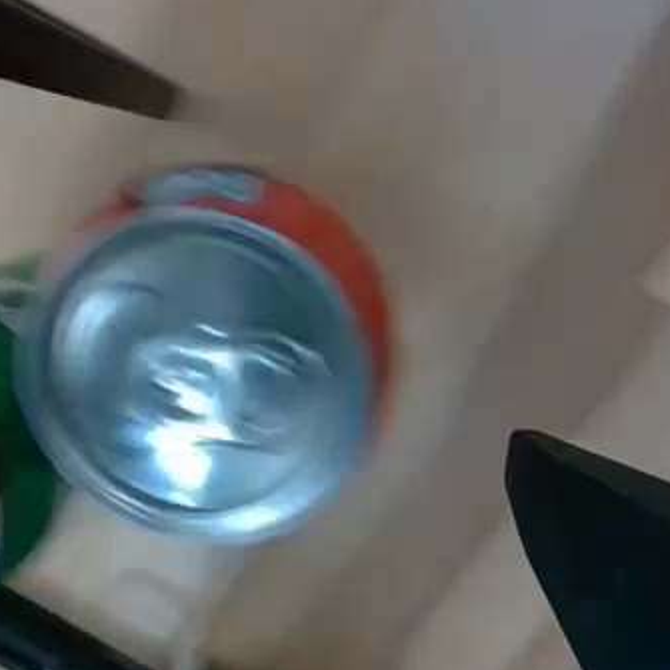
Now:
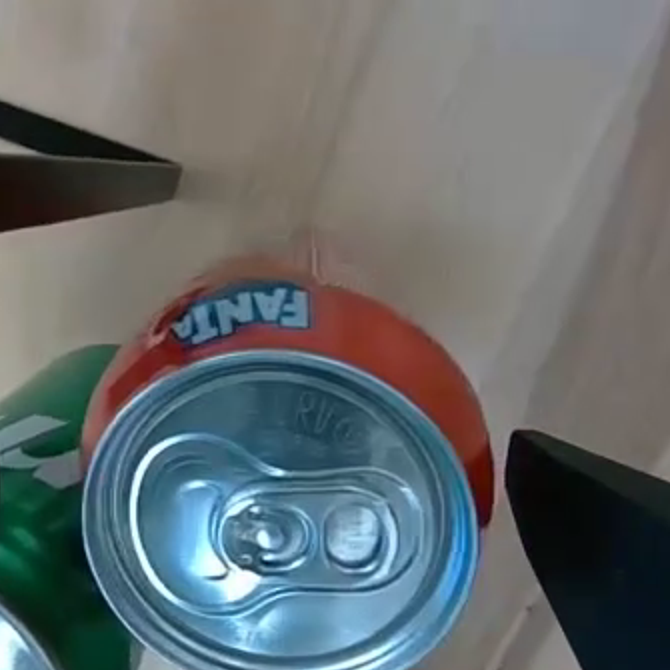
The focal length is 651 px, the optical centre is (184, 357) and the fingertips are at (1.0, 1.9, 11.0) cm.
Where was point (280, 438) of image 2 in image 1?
[211, 298]
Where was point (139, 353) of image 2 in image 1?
[104, 207]
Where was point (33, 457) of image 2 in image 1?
out of view
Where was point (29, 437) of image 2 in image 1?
out of view
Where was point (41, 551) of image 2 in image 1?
out of view
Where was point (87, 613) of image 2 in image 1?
[29, 458]
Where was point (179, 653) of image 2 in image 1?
[89, 481]
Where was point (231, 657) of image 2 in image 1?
[137, 495]
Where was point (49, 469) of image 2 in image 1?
[9, 317]
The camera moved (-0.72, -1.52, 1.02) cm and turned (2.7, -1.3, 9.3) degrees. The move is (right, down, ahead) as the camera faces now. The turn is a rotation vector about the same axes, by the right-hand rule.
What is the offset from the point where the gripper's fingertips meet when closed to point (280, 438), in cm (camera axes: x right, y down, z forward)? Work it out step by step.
Same point in image 1: (211, 298)
Lens distortion: small
With the camera's turn undone = (211, 298) rotated by (-2.7, 1.3, -9.3) degrees = (218, 324)
Disparity in y = 324 − 438 = -114 px
Pixels from centre = 324 − 357 = -33 px
Depth = (focal length × move down − pixels from centre × move ahead) ÷ disparity = (651 × (-1.52) − (-33) × 1.02) ÷ (-114) = (-989.52 − (-33.66)) ÷ (-114) = -955.86 ÷ (-114) = 8.4 cm
Right of the camera = (x − centre x) × depth ÷ focal length = (280 − 184) × 8.4 ÷ 651 = 1.2 cm
Down from the camera = (y − centre y) × depth ÷ focal length = (438 − 357) × 8.4 ÷ 651 = 1.0 cm
Offset = (right, down, depth) − fingertips = (1.2, 1.0, 8.4) − (1.0, 1.9, 11.0) = (0.2, -0.9, -2.6) cm
Would the fingertips close on that exact spot? maybe
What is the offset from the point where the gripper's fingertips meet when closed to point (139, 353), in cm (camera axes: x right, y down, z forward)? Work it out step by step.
Same point in image 1: (104, 207)
Lens distortion: small
With the camera's turn undone = (104, 207) rotated by (-2.7, 1.3, -9.3) degrees = (99, 253)
Disparity in y = 253 − 353 = -100 px
Pixels from centre = 253 − 357 = -104 px
Depth = (focal length × move down − pixels from centre × move ahead) ÷ disparity = (651 × (-1.52) − (-104) × 1.02) ÷ (-100) = (-989.52 − (-106.08)) ÷ (-100) = -883.44 ÷ (-100) = 8.8 cm
Right of the camera = (x − centre x) × depth ÷ focal length = (139 − 184) × 8.8 ÷ 651 = -0.6 cm
Down from the camera = (y − centre y) × depth ÷ focal length = (353 − 357) × 8.8 ÷ 651 = -0.1 cm
Offset = (right, down, depth) − fingertips = (-0.6, -0.1, 8.8) − (1.0, 1.9, 11.0) = (-1.6, -2.0, -2.2) cm
Would the fingertips close on that exact spot? no
